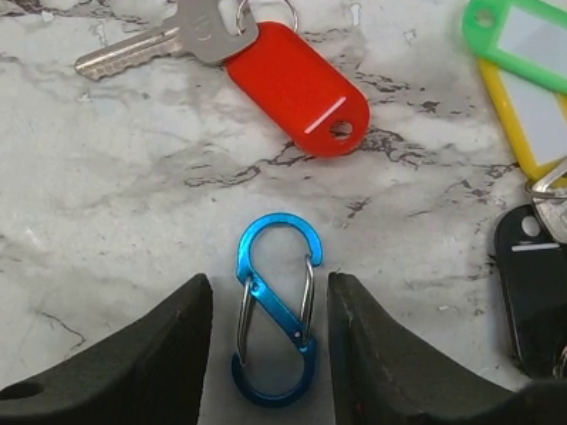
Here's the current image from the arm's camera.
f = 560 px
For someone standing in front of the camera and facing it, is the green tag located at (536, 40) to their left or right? Left
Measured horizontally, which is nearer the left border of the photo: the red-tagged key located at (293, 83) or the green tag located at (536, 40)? The red-tagged key
